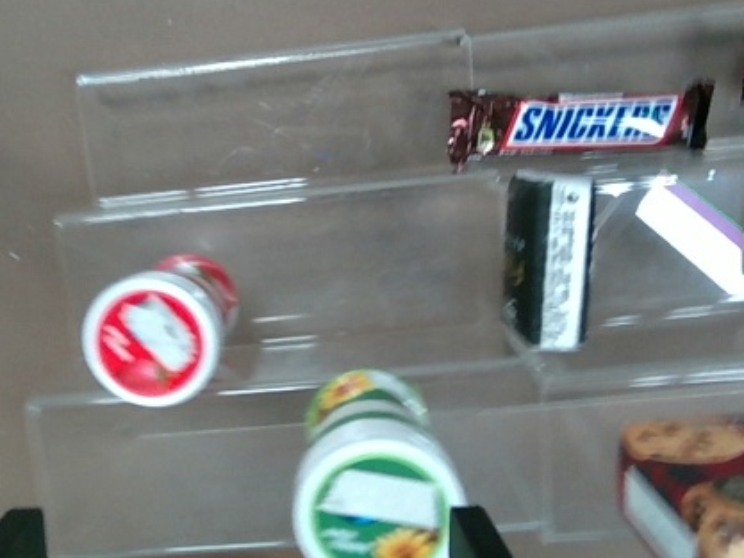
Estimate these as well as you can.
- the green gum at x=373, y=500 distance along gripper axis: 6.0 centimeters
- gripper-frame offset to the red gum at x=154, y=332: Left: 4.7 centimeters, up: 1.5 centimeters, forward: 12.5 centimeters
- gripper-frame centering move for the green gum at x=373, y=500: Right: 3.5 centimeters, down: 2.5 centimeters
